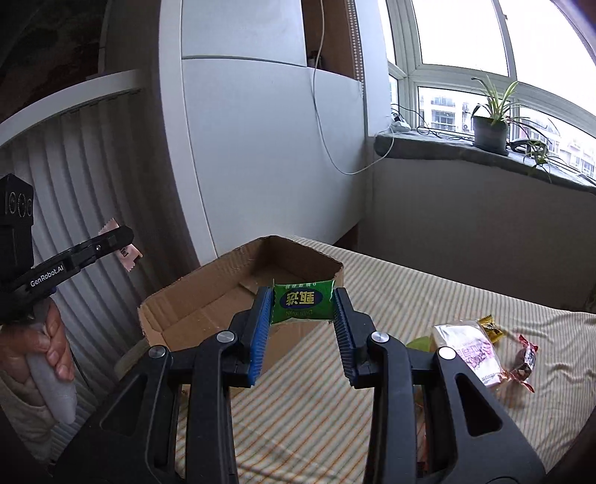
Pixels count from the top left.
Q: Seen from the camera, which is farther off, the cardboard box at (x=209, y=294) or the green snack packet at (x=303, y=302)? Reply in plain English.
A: The cardboard box, it's more distant.
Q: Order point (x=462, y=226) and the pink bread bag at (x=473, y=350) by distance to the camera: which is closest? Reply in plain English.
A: Looks like the pink bread bag at (x=473, y=350).
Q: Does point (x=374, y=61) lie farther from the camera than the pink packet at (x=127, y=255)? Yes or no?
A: Yes.
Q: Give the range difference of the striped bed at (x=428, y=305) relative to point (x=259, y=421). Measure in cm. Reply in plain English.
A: The striped bed at (x=428, y=305) is farther by 11.9cm.
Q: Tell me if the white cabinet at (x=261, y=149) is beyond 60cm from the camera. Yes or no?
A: No.
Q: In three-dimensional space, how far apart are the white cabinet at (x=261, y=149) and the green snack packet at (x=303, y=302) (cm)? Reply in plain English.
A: Just about 36.0cm.
